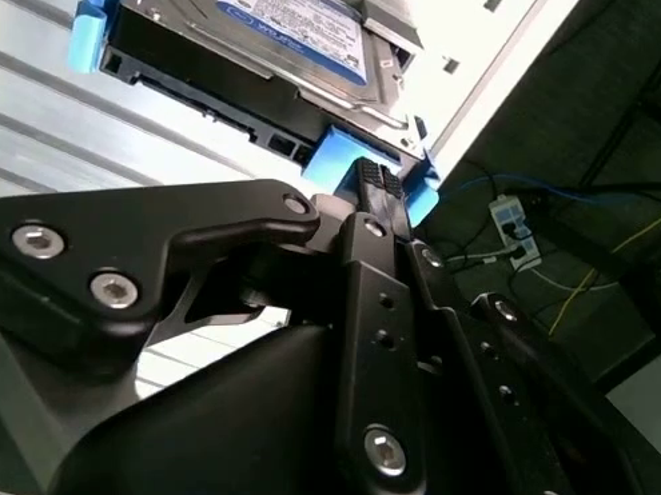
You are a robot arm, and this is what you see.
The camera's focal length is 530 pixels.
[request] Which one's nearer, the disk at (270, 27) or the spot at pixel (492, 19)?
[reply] The disk at (270, 27) is nearer the lens.
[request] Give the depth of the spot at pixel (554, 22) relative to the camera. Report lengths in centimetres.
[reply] Estimated at 29.0 centimetres.
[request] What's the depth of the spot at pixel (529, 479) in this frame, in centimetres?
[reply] The depth is 7.1 centimetres.
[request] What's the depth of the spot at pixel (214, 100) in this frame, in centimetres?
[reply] It's 15.8 centimetres away.
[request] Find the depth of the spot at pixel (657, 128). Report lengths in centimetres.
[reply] It's roughly 118.4 centimetres from the lens.
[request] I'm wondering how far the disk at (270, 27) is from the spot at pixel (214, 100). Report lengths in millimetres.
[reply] My estimate is 43 millimetres.
